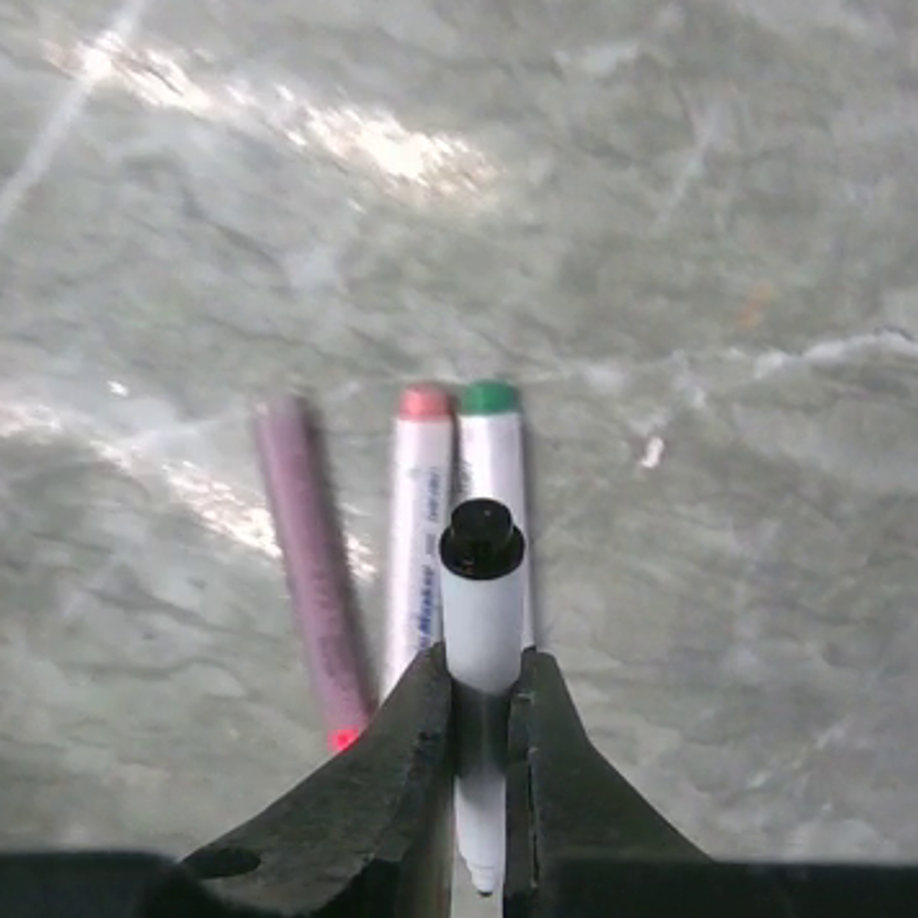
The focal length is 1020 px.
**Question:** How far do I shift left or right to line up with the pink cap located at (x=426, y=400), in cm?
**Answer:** 1.6 cm to the left, more or less.

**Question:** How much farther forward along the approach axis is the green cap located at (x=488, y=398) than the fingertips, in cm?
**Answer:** Roughly 8.6 cm ahead of the tips.

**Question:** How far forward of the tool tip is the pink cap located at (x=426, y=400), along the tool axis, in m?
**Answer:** 0.087 m in the pointing direction.

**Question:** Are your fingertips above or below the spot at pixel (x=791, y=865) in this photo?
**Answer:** In the photo, the fingertips are above the spot at pixel (x=791, y=865).

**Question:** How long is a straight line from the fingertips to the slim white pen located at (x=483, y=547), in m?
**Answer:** The fingertips are 0.032 m from the slim white pen located at (x=483, y=547).

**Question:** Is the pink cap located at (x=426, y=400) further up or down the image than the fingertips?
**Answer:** In the image, the pink cap located at (x=426, y=400) appears further up.

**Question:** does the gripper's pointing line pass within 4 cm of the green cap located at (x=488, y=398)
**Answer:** yes

